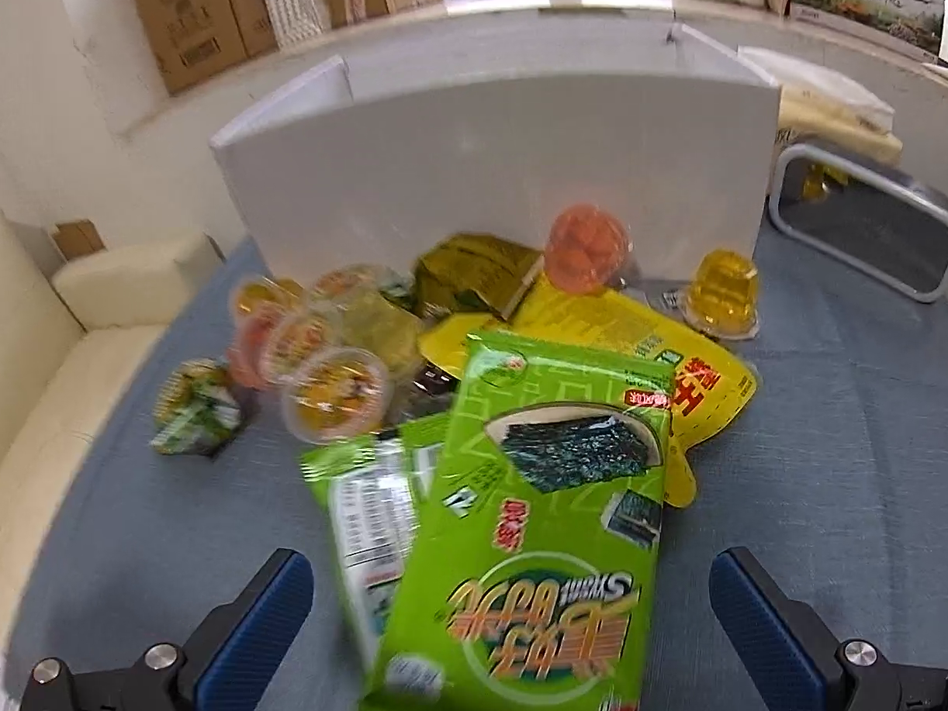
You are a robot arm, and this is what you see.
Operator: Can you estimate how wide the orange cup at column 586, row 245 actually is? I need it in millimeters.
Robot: 36 millimeters
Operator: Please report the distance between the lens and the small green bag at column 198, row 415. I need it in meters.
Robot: 0.195 meters
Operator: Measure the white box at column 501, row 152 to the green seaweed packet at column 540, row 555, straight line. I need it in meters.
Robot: 0.169 meters
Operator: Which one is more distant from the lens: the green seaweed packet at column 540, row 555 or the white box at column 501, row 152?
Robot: the white box
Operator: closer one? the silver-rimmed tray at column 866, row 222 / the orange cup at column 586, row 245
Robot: the orange cup
